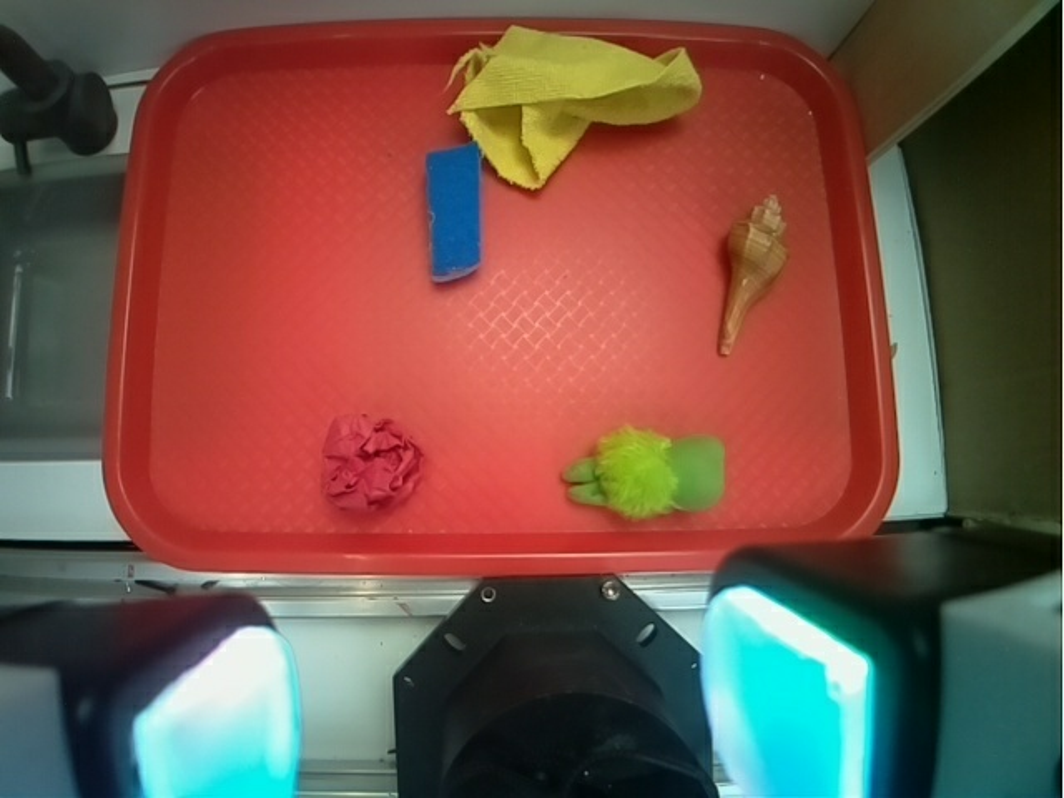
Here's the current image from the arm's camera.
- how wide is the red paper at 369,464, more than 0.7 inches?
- Yes.
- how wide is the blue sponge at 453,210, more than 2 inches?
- No.
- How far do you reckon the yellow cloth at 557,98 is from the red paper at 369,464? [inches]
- 8 inches.
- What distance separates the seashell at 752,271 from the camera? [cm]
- 28 centimeters.
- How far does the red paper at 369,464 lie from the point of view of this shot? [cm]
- 25 centimeters.
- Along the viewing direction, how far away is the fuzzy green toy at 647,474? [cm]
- 25 centimeters.
